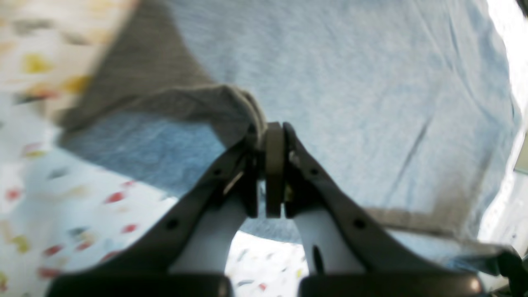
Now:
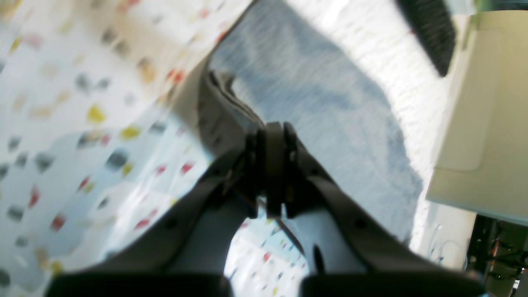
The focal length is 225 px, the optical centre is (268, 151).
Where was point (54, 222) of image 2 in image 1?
[5, 195]
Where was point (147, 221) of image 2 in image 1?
[122, 196]
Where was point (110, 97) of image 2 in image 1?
[43, 34]
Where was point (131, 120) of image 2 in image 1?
[79, 66]
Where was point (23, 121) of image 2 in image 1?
out of view
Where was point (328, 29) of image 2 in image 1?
out of view
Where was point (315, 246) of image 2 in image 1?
on the gripper
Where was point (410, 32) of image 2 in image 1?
out of view
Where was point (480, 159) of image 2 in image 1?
out of view
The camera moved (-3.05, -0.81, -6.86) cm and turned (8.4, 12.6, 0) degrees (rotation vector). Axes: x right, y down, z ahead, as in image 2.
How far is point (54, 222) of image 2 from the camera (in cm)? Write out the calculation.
Same point in image 1: (5, 195)
Lens distortion: too large to triangulate
Estimated depth ~ 15.7 cm
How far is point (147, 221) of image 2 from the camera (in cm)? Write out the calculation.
Same point in image 1: (122, 196)
Lens distortion: small
Without the rotation = (122, 196) rotated by (-8.4, -12.6, 0) degrees = (28, 245)
Disparity in x = 28 - 147 = -119 px
Pixels from centre = 28 - 268 = -240 px
Depth = (focal length * move right - pixels from centre * move ahead) / disparity = (225 * (-3.05) - (-240) * (-6.86)) / (-119) = (-686.25 - 1646.4) / (-119) = -2332.65 / (-119) = 19.6 cm
